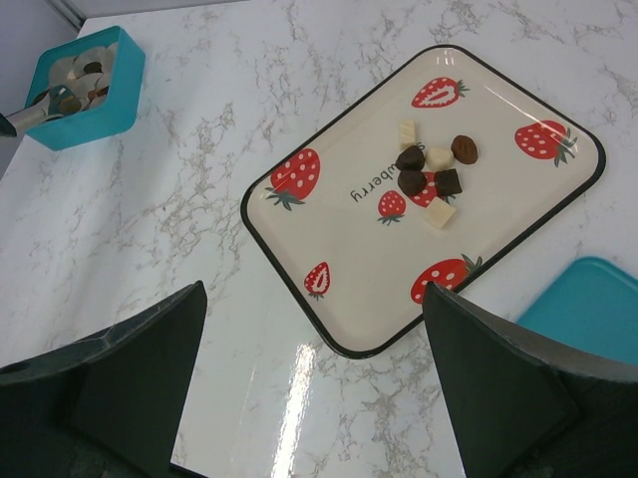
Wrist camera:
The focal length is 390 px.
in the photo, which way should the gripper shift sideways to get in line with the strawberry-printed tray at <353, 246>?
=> right
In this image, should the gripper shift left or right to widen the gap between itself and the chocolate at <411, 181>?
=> left
